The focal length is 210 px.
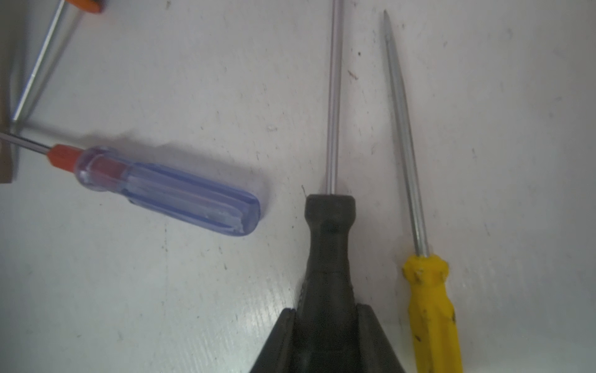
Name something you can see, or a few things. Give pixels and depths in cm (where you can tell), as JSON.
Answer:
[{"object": "yellow screwdriver", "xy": [432, 306], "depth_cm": 7.8}, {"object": "black screwdriver", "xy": [329, 258]}]

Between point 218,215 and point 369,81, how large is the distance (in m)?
0.083

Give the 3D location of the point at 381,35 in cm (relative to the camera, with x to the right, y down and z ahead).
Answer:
(2.9, -6.1, 8.6)

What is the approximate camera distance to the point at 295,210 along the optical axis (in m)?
0.095

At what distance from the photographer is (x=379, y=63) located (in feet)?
0.284

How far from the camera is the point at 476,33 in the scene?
8.1cm

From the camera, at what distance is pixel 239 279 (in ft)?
0.333

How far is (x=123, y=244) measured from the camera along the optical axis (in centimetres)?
11.1

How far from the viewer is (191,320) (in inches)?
4.22

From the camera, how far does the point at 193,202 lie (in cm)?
8.9

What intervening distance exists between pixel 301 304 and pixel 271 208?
40 millimetres

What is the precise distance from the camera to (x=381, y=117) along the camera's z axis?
0.088m

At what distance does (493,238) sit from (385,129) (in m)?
0.060

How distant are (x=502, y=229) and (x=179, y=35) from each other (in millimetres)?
163

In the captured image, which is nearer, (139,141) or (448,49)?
(448,49)

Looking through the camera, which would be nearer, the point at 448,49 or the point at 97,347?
the point at 448,49

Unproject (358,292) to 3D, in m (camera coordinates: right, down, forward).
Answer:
(0.020, 0.041, 0.092)
